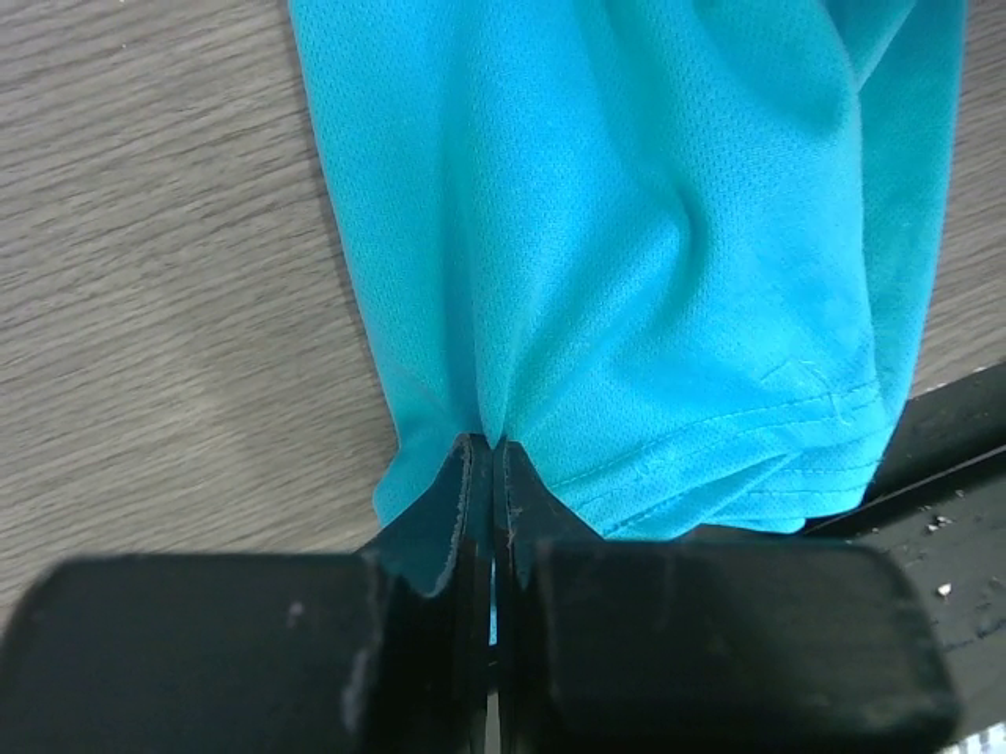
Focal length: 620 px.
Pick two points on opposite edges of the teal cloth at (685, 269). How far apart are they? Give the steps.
Actual span ≈ 16.2 cm
Opposite edges: (349, 269), (934, 269)
Span in pixels = 934 - 349 = 585 px
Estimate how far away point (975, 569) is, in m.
0.225
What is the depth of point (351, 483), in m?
0.175
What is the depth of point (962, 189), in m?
0.187
